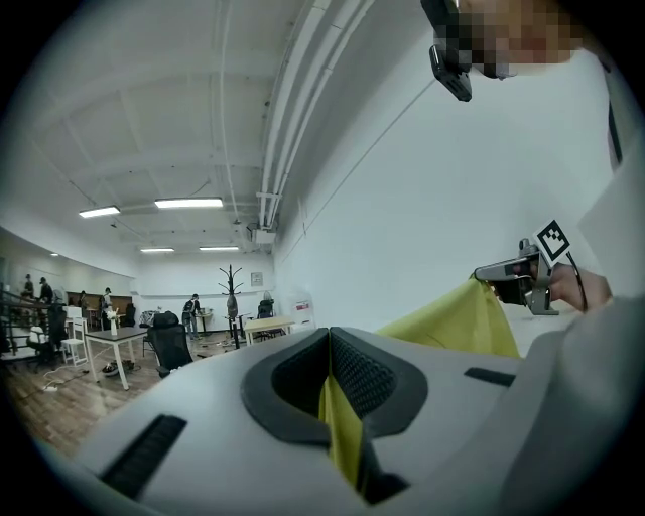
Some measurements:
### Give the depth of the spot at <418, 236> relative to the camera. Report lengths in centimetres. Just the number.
66

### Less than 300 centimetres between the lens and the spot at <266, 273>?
no

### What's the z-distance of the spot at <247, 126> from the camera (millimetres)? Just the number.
1761

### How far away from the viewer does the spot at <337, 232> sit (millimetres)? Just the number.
1358

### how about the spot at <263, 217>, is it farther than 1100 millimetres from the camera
yes

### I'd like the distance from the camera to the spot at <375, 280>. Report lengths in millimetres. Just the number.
943

